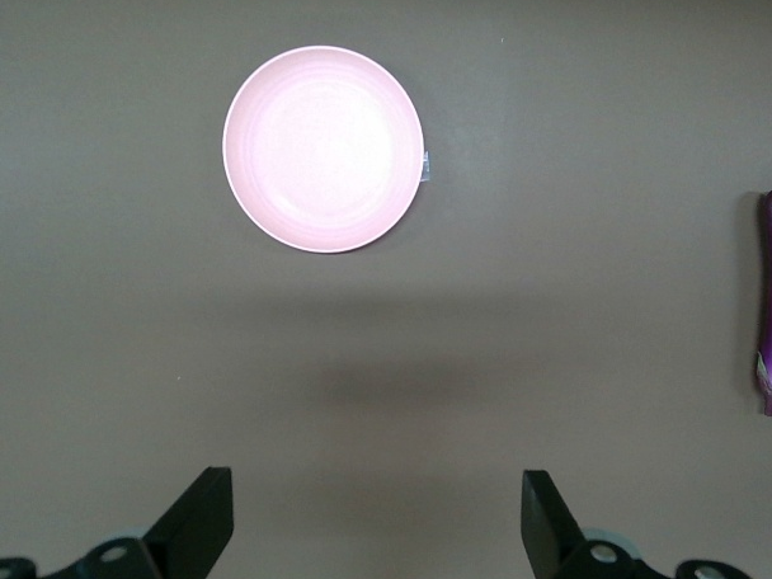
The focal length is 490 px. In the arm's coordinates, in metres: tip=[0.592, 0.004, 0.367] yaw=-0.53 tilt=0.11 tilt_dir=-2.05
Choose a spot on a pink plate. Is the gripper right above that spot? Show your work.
Pink plate: pixel (323, 136)
Going straight down, the gripper lands at: (398, 284)
Gap right in the picture ≈ -0.073 m
Gap up in the picture ≈ 0.154 m
Picture right, in the arm's axes = (cos(yaw), sin(yaw)) = (cos(-0.53), sin(-0.53)) = (0.863, -0.506)
Picture up, in the arm's axes = (-sin(yaw), cos(yaw)) = (0.506, 0.863)
Move = gap right · picture right + gap up · picture up = -0.073 · (0.863, -0.506) + 0.154 · (0.506, 0.863) = (0.015, 0.170) m
Goal = tip + move = (0.592, 0.004) + (0.015, 0.170) = (0.607, 0.174) m
Distance to move = √(0.015² + 0.170²) = 0.171 m
Lined up (within 0.02 m)? 0.171 ≥ 0.02, so no
